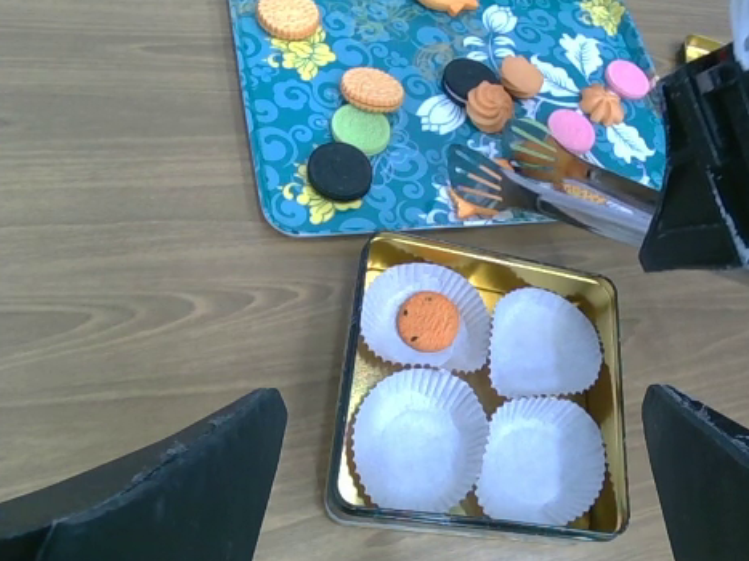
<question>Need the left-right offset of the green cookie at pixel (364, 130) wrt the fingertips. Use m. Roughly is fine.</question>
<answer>left by 0.07</answer>
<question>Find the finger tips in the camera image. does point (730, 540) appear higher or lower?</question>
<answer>lower</answer>
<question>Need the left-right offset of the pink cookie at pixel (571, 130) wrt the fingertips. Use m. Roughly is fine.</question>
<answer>right by 0.09</answer>
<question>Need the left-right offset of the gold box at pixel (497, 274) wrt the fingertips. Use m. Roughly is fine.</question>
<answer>right by 0.02</answer>
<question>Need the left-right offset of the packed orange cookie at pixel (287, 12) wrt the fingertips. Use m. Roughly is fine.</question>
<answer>left by 0.14</answer>
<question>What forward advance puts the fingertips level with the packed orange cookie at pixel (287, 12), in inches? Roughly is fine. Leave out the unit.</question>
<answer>16</answer>
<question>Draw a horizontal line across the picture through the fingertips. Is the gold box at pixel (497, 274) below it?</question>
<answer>no</answer>
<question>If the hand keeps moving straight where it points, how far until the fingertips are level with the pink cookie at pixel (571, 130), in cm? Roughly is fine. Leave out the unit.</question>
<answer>39</answer>
